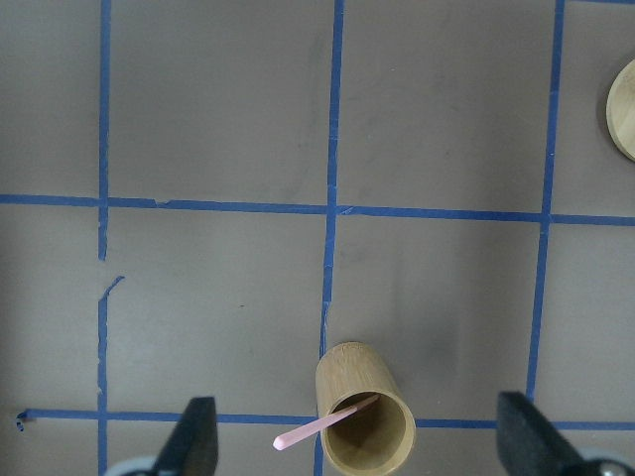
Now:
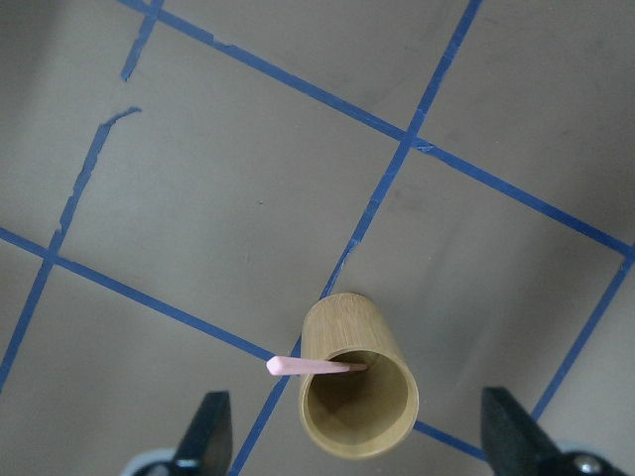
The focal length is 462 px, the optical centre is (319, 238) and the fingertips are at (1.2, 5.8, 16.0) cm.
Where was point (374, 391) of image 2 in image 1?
[386, 415]
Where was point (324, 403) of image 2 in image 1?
[352, 441]
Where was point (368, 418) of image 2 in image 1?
[387, 440]
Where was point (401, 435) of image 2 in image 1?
[409, 449]
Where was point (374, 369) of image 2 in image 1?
[380, 398]
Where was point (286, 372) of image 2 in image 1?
[290, 443]
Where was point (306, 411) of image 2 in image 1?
[333, 457]
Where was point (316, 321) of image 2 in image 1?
[320, 380]
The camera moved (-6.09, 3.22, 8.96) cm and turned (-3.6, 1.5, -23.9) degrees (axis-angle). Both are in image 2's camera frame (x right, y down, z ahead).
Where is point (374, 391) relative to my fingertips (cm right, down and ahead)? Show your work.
Match in image 1: (386, 415)
Lens distortion: small
Corrected for the turn = (386, 415) rotated by (3.6, -1.5, 23.9) degrees = (303, 392)
Disparity in x = 303 - 374 = -71 px
Pixels from centre = 303 - 319 = -16 px
Depth = (focal length * move right - pixels from centre * move ahead) / disparity = (462 * (-6.09) - (-16) * 8.96) / (-71) = (-2813.58 - (-143.36)) / (-71) = -2670.22 / (-71) = 37.6 cm
Right of the camera = (x - centre x) * depth / focal length = (374 - 319) * 37.6 / 462 = 4.5 cm
Down from the camera = (y - centre y) * depth / focal length = (391 - 238) * 37.6 / 462 = 12.5 cm
From the fingertips = (right, down, depth) - fingertips = (4.5, 12.5, 37.6) - (1.2, 5.8, 16.0) = (3.3, 6.7, 21.6) cm
Between the fingers? no
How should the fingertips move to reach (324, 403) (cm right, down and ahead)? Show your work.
Match in image 1: (352, 441)
Lens distortion: small
Corrected for the turn = (352, 441) rotated by (3.6, -1.5, 23.9) degrees = (262, 402)
Disparity in x = 262 - 324 = -62 px
Pixels from centre = 262 - 319 = -57 px
Depth = (focal length * move right - pixels from centre * move ahead) / disparity = (462 * (-6.09) - (-57) * 8.96) / (-62) = (-2813.58 - (-510.72)) / (-62) = -2302.86 / (-62) = 37.1 cm
Right of the camera = (x - centre x) * depth / focal length = (324 - 319) * 37.1 / 462 = 0.4 cm
Down from the camera = (y - centre y) * depth / focal length = (403 - 238) * 37.1 / 462 = 13.2 cm
From the fingertips = (right, down, depth) - fingertips = (0.4, 13.2, 37.1) - (1.2, 5.8, 16.0) = (-0.8, 7.4, 21.1) cm
Between the fingers? no
